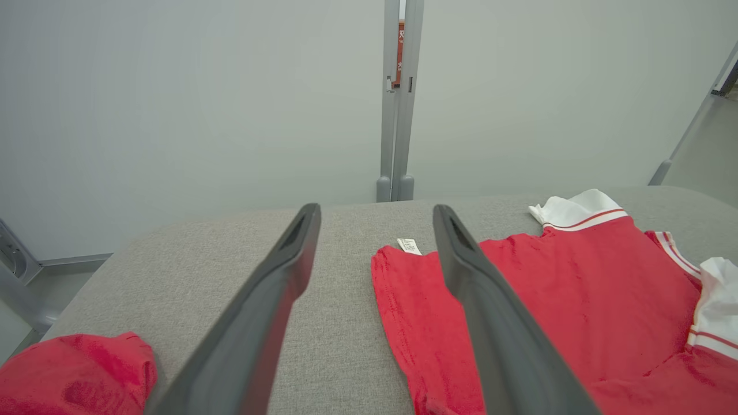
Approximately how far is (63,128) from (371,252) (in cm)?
74.7

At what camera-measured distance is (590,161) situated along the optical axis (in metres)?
0.872

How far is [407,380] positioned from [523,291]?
0.160m

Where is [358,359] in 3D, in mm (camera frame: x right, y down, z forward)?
(-9, 146, 252)

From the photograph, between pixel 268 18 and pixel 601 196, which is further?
pixel 268 18

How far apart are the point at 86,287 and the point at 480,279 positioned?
0.479m

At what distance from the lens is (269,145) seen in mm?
690

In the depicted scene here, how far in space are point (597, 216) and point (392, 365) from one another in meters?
0.340

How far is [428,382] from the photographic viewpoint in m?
0.224

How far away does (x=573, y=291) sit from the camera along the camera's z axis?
11.90 inches

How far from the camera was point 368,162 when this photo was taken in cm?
76.0

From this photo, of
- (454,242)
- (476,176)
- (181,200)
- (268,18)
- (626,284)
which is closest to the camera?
(454,242)

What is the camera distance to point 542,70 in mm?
686

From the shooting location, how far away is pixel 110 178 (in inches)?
26.19

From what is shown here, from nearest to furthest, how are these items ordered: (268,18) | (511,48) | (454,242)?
(454,242)
(268,18)
(511,48)

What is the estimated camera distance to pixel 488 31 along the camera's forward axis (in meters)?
0.621

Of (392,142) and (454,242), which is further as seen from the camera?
(392,142)

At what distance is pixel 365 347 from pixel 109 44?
717 mm

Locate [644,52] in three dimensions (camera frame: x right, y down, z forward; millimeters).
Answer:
(724, -381, 698)

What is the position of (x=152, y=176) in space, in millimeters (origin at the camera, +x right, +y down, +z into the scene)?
(-532, -52, 681)

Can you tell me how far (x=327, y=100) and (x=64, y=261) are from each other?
2.870ft

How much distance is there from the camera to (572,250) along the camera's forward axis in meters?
0.348

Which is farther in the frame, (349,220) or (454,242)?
(349,220)
